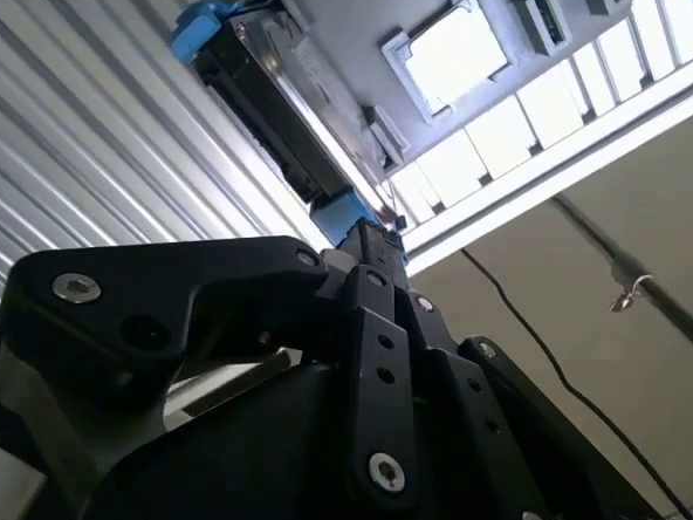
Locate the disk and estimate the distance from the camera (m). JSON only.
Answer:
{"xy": [274, 90], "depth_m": 0.158}

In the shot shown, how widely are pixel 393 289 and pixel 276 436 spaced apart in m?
0.057

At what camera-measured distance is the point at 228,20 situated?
0.492 feet

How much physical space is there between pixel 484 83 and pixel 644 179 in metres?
0.956

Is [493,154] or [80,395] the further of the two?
[493,154]

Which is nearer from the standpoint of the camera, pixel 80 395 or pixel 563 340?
pixel 80 395

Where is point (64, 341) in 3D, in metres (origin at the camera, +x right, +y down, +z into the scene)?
(-0.039, 0.011, 0.064)

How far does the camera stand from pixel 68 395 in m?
0.065

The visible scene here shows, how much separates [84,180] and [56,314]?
12.52 inches

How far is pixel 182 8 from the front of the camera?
0.280 m

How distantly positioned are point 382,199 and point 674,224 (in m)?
1.189

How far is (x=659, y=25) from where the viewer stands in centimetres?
28.5

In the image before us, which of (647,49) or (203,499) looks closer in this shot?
(203,499)

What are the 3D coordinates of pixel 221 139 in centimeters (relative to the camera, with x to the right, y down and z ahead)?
(-8.6, -8.3, 32.2)

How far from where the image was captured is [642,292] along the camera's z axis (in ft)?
1.560

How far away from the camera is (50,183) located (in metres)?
0.338

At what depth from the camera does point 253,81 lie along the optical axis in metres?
0.156

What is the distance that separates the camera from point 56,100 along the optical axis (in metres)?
0.308
